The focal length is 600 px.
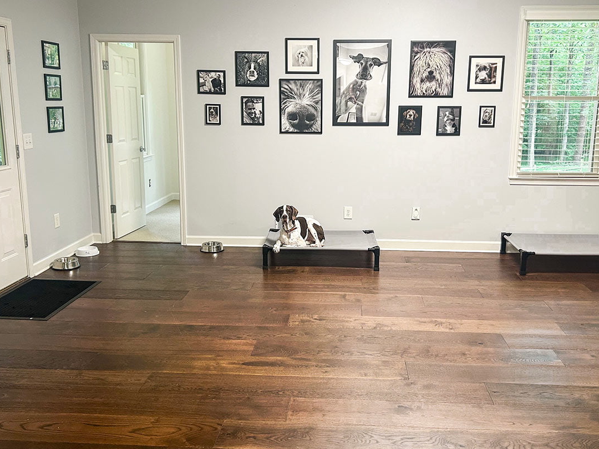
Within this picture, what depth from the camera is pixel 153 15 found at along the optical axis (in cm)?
578

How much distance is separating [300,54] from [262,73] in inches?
16.3

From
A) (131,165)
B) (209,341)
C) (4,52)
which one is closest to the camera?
(209,341)

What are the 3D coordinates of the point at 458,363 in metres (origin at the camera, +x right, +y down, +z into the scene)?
(0.92, 0.81, 3.42)

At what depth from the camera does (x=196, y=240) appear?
6.22 meters

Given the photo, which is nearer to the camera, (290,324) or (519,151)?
(290,324)

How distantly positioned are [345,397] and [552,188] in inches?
148

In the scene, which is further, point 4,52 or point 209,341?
point 4,52

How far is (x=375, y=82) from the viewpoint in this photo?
574 centimetres

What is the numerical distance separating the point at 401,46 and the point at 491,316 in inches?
110

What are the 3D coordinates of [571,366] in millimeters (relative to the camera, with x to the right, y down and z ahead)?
(1571, 818, 3399)

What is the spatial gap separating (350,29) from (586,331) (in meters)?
3.42

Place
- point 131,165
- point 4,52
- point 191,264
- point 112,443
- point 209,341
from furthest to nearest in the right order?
point 131,165 > point 191,264 > point 4,52 > point 209,341 > point 112,443

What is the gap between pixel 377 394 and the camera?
3059 millimetres

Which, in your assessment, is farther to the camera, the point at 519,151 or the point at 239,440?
the point at 519,151

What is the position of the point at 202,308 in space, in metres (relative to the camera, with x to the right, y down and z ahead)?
(-0.71, 0.61, 4.36)

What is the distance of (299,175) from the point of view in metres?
5.98

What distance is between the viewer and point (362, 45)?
5.68 metres

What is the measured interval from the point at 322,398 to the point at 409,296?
1.78m

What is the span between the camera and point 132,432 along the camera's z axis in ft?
8.90

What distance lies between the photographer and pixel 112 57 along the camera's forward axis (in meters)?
6.19

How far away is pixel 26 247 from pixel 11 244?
0.21 meters

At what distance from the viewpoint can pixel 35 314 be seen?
13.8 ft
